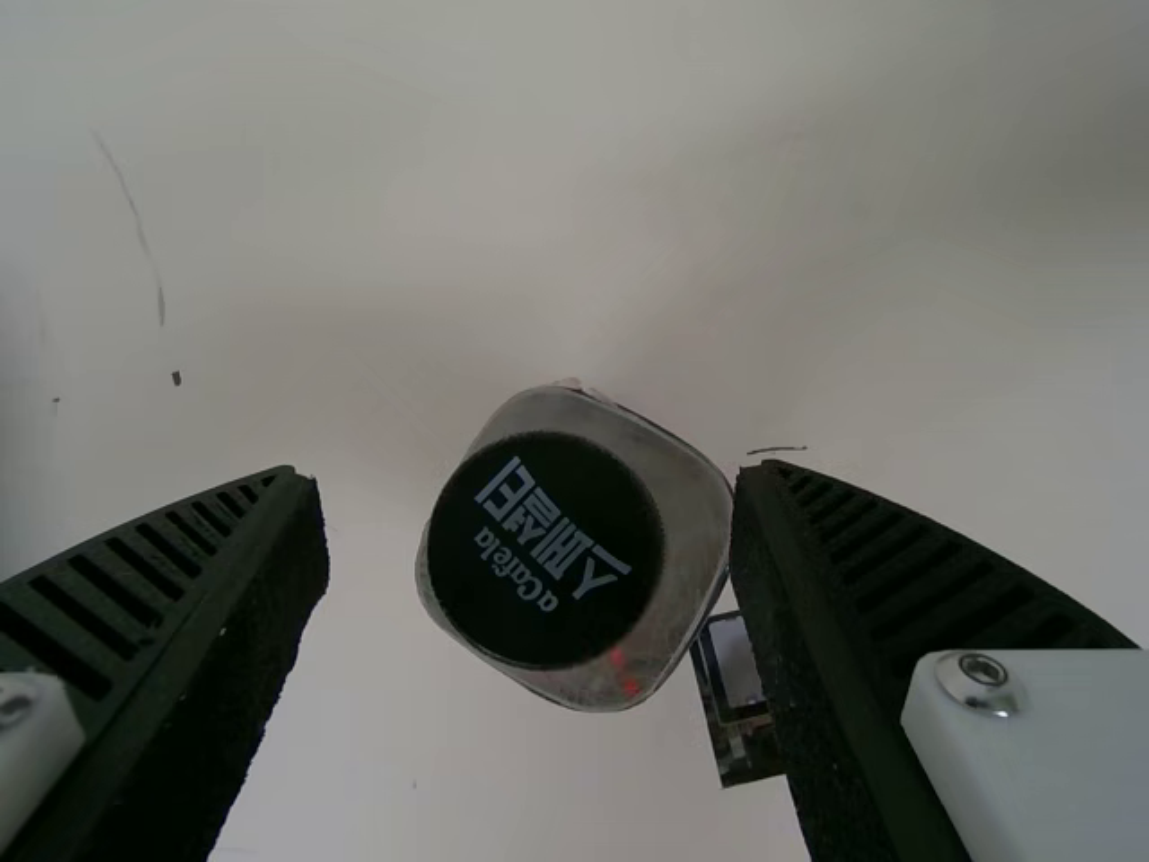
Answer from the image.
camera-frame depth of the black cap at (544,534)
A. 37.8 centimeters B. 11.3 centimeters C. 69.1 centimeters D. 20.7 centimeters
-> B.
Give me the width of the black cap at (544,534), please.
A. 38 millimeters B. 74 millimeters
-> A.
